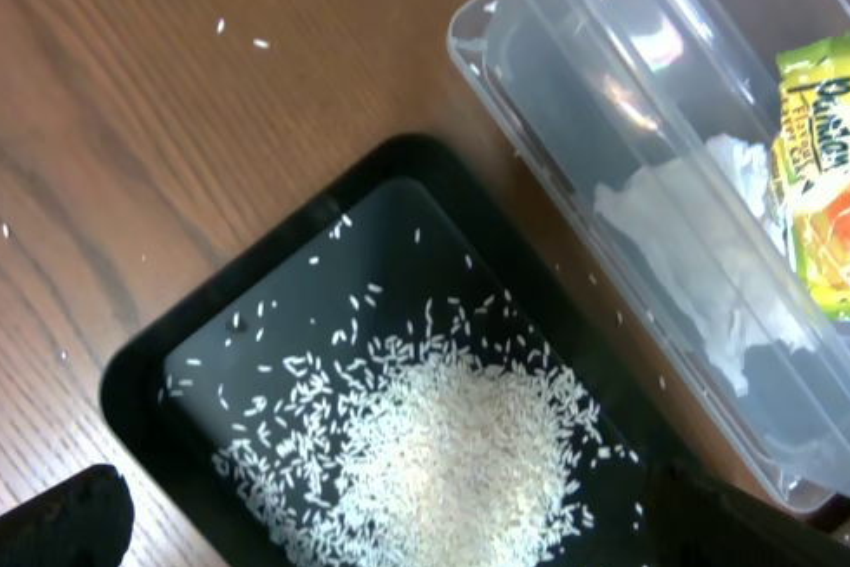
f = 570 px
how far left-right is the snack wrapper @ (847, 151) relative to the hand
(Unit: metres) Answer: Right 0.212 m
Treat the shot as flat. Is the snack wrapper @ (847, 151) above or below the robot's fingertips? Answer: Above
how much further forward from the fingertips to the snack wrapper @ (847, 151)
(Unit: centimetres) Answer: 18.7 cm
